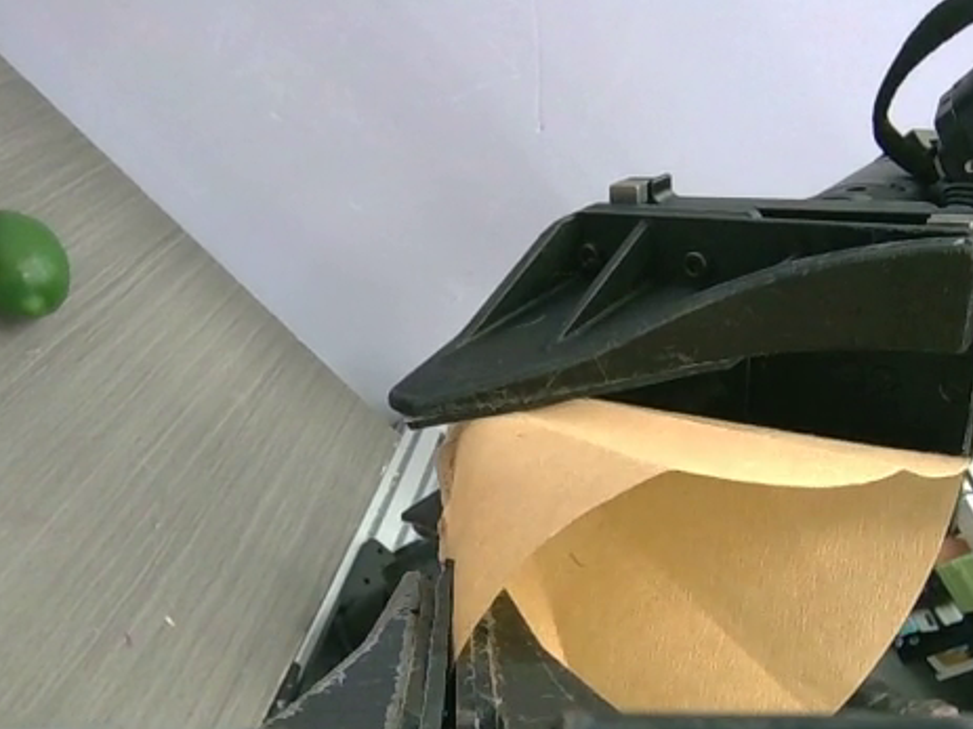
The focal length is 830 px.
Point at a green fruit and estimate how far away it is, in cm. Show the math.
Position in the image: (15, 263)
Edge pixels: (15, 213), (15, 318)
Span in pixels = 318 - 213 = 105 px
True span ≈ 7.5 cm
Depth = focal length × true span / span in pixels = 830 × 7.5 / 105 = 59.3 cm
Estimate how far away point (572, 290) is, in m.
0.21
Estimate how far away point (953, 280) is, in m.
0.16
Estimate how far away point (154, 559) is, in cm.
59.6
